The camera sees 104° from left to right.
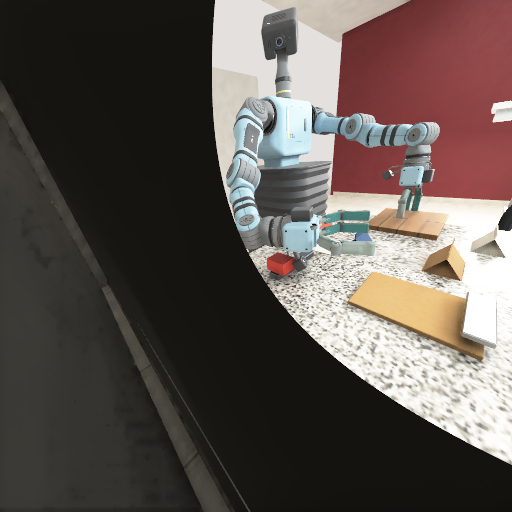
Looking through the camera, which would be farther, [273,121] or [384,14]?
[384,14]

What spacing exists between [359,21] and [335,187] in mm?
2823

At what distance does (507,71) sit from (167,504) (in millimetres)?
5214

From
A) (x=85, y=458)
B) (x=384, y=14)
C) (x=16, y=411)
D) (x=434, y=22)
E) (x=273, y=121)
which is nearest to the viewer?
(x=16, y=411)

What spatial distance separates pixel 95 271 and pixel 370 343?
8.408 feet

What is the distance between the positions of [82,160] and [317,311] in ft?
1.098

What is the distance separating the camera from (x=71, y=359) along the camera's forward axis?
0.247 meters

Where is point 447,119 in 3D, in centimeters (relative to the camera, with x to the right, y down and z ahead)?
(315.2, -224.7, 323.9)

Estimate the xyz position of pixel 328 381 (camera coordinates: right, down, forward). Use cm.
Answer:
(0.7, 1.2, 1.9)

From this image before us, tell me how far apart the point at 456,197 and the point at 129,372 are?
5124 millimetres

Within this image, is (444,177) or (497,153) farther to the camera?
(444,177)

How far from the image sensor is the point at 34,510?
9.7cm

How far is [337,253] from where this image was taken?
297 mm

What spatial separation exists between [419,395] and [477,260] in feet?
1.272

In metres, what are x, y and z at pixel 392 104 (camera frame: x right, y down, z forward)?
(2.524, -2.801, 3.639)

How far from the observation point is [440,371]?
23.0cm

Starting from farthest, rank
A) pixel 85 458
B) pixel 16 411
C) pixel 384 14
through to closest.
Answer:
1. pixel 384 14
2. pixel 85 458
3. pixel 16 411

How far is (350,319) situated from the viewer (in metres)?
0.311

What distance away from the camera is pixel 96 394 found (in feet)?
0.880

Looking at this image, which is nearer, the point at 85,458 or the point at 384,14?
the point at 85,458

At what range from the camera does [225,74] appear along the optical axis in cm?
479.0

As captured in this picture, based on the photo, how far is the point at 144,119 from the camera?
0.083 ft

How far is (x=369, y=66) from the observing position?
3664 millimetres
